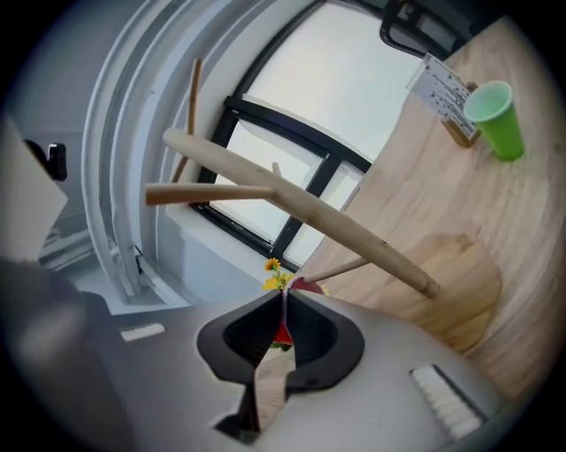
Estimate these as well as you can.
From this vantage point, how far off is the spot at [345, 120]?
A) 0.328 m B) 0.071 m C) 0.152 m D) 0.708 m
D
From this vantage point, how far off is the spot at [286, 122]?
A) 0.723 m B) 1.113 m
A
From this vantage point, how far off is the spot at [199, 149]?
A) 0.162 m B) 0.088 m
B
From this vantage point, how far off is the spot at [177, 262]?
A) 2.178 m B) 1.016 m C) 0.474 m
B
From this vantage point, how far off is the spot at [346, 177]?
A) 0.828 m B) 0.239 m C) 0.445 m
A
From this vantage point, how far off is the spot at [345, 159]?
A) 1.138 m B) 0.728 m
B
